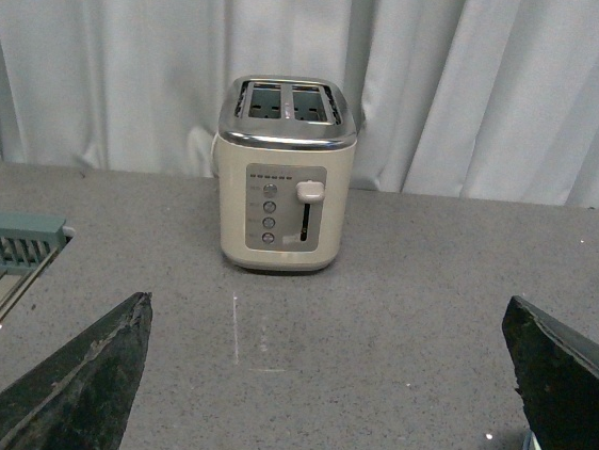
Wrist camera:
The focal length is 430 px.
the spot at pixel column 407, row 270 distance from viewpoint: 0.557 m.
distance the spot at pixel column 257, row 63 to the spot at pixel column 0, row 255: 0.465 m.
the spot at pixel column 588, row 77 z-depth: 0.626 m.
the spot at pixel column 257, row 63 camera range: 0.623 m.
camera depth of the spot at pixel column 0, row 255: 0.594 m.
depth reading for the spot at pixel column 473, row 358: 0.438 m.
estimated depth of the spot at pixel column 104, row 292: 0.474 m.
